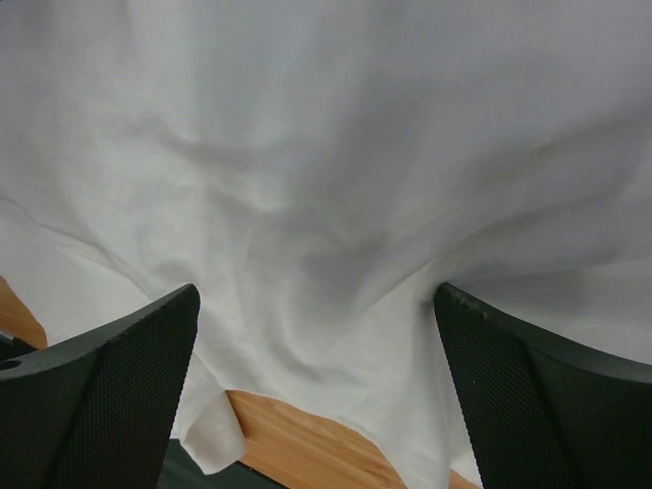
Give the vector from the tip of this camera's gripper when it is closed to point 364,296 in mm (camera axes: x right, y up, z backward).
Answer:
(19, -3, -18)

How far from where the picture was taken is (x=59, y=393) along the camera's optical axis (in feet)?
0.230

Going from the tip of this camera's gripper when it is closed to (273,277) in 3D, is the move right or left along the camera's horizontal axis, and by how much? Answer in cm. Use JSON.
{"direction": "left", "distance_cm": 2.1}

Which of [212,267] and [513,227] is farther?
[212,267]

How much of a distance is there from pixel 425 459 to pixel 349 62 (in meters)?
0.185

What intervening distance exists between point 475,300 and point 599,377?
58mm

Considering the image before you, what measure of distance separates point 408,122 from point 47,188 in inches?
8.10

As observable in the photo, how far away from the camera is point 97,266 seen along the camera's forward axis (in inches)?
9.22

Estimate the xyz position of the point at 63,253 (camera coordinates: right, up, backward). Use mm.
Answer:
(-160, -6, -243)

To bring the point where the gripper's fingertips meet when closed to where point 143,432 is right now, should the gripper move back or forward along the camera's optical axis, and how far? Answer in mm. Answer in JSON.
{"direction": "back", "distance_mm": 46}

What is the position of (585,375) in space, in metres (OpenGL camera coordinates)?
(0.046, -0.023, -0.068)

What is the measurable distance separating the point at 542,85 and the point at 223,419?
0.228 m

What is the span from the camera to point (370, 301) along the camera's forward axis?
16.6 centimetres

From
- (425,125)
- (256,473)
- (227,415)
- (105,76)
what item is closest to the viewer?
(425,125)

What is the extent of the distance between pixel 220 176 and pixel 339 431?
0.481 ft

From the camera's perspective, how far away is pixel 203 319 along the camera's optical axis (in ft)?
0.708

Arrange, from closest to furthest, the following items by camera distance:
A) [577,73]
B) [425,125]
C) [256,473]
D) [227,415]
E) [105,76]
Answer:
[577,73] < [425,125] < [105,76] < [227,415] < [256,473]

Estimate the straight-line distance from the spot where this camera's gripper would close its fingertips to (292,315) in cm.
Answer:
4.3

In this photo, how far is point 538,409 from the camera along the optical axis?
0.269ft

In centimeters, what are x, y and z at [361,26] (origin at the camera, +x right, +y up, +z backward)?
(1.2, 6.7, -12.2)

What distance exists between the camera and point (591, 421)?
0.066m

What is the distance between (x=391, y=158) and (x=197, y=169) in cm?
8.7

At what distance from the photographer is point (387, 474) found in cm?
21.2

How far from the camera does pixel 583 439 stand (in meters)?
0.068

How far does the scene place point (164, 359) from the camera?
116 mm

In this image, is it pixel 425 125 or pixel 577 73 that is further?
pixel 425 125

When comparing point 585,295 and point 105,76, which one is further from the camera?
point 105,76
